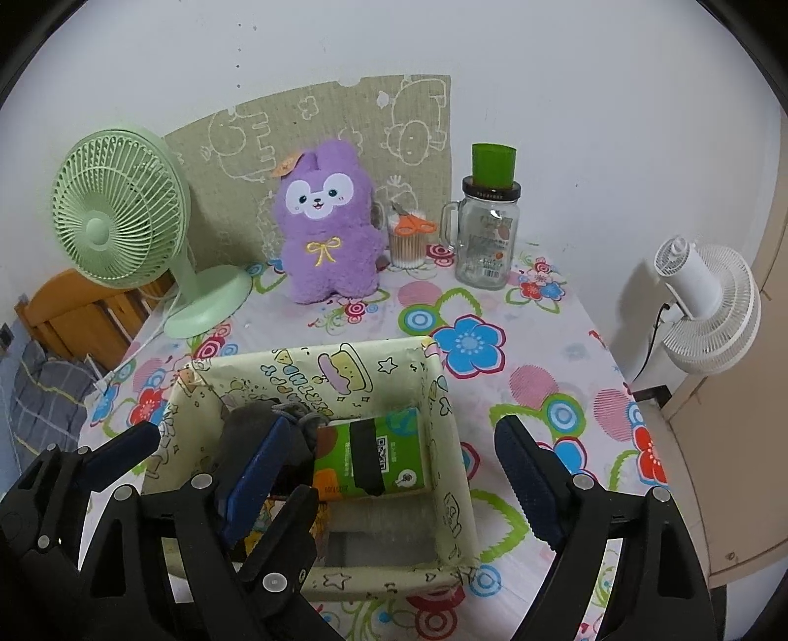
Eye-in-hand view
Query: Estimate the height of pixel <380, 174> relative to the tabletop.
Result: About 0.127 m.
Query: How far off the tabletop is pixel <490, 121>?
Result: About 0.210 m.
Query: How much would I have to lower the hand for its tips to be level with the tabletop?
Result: About 0.125 m.
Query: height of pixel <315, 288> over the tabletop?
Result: About 0.027 m.
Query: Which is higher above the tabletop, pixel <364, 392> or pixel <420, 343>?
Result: Pixel <420, 343>.
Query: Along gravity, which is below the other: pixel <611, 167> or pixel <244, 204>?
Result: Pixel <244, 204>.
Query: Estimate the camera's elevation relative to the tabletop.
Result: About 0.242 m.
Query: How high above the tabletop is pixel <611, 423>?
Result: About 0.000 m.
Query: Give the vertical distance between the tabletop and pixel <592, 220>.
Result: About 0.052 m.
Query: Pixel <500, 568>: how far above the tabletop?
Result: About 0.000 m.
